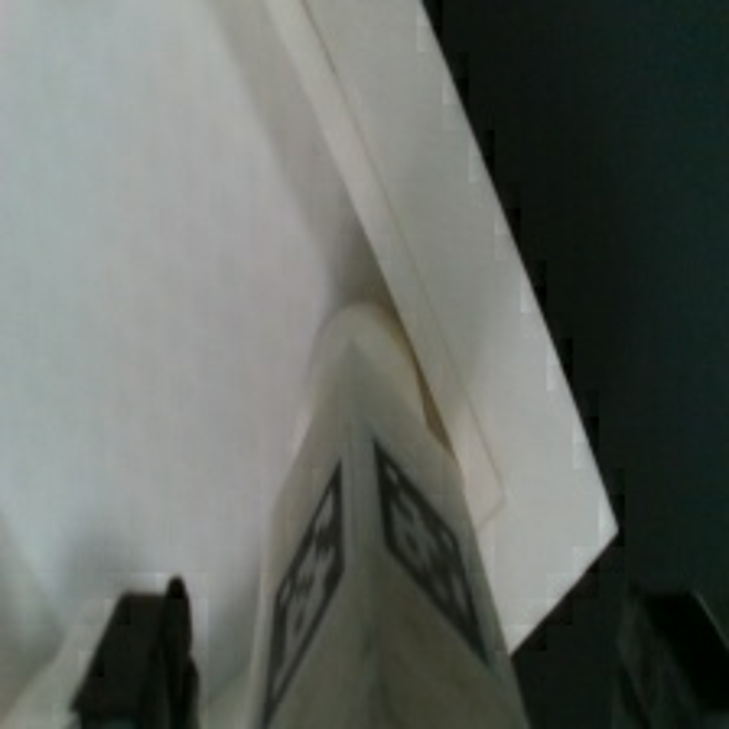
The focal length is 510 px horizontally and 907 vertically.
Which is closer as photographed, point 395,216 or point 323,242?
point 395,216

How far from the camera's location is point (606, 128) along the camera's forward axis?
0.14 metres

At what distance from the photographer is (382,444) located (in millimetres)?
92

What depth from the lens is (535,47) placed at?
13.9 centimetres

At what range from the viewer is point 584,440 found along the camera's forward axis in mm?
125

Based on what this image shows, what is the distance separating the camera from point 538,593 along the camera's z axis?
129 mm

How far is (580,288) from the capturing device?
147mm

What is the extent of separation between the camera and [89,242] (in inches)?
5.75

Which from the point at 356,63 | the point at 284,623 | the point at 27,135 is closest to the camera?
the point at 284,623

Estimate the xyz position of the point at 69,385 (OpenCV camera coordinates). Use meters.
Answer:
(-0.088, 0.004, 0.151)

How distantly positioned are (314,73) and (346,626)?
0.07m

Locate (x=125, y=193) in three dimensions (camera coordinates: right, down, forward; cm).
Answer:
(-6.8, -2.6, 14.4)

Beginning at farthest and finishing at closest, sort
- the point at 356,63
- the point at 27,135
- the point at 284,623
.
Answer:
1. the point at 27,135
2. the point at 356,63
3. the point at 284,623

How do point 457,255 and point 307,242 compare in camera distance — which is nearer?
point 457,255

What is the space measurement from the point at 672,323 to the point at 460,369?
7.0cm

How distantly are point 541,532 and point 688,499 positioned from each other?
5.9 cm

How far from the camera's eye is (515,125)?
5.57 inches

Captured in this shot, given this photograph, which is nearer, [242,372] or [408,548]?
[408,548]

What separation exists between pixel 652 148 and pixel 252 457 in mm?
124

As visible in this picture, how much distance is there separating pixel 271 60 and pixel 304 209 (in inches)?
0.93

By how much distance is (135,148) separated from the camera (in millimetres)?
142

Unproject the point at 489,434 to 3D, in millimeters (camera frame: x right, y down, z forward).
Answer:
(29, 10, 124)

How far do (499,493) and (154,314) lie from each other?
100 millimetres
